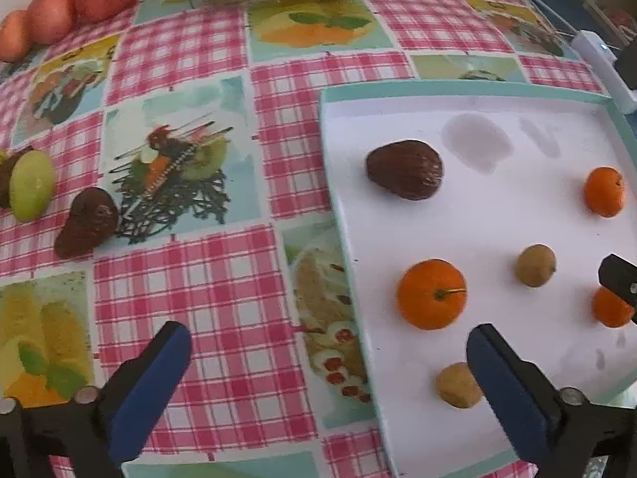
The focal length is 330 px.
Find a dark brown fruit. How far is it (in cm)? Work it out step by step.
Position in the image: (408, 168)
Edge pixels: (369, 152), (441, 181)
Apparent span = √((441 - 369)² + (181 - 152)²) = 78 px
Real span ≈ 4.4 cm
Depth = focal length · real span / apparent span = 330 · 4.4 / 78 = 18.6 cm
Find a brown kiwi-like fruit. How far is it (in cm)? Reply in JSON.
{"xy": [536, 264], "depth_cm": 16.5}
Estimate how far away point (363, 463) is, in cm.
14.7
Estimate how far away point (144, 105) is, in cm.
21.8
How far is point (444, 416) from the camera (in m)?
0.155
